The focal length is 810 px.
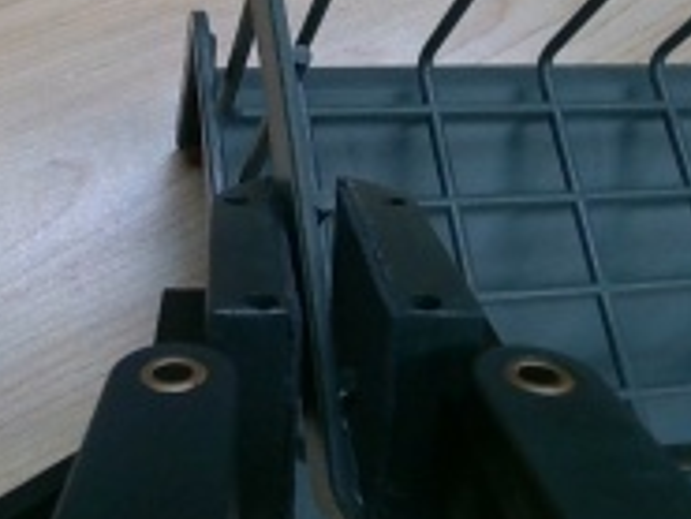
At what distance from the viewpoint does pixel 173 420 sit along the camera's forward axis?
6.6 centimetres

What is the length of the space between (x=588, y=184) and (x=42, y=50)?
140 millimetres

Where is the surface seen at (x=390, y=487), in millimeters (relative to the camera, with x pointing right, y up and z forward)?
(4, -23, 84)

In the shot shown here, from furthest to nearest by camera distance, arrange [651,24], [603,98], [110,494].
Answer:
1. [651,24]
2. [603,98]
3. [110,494]

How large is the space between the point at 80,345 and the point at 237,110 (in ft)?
0.21

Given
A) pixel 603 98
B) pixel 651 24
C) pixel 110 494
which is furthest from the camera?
pixel 651 24

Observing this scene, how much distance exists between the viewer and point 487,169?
199 millimetres

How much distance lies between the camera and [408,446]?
8.3cm

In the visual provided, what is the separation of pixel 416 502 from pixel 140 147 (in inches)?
5.38

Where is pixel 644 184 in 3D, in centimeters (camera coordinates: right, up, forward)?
(7.1, 1.9, 20.8)

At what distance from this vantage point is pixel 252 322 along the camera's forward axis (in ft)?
0.26

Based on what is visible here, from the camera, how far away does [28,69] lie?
0.639ft

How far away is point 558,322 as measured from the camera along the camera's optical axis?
0.19 meters

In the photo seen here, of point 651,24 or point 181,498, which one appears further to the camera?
point 651,24

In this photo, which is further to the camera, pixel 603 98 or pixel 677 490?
pixel 603 98

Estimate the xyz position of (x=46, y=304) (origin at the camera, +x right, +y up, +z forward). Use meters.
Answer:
(-0.068, -0.010, 0.179)

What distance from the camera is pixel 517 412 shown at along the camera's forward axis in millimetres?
71

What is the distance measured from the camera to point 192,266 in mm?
192

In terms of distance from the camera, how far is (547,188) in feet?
0.66

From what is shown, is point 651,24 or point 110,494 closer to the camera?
point 110,494

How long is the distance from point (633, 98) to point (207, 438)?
18.1 centimetres

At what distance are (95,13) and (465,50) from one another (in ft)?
0.34

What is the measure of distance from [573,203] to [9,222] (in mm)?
133
